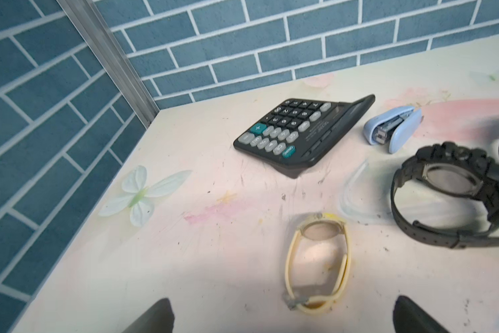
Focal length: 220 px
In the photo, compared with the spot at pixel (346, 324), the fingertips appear higher.
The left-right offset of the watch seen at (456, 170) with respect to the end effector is 13.0 cm right.
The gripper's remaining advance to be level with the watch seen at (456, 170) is 8.6 cm.
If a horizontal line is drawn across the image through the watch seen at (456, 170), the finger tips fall below it.
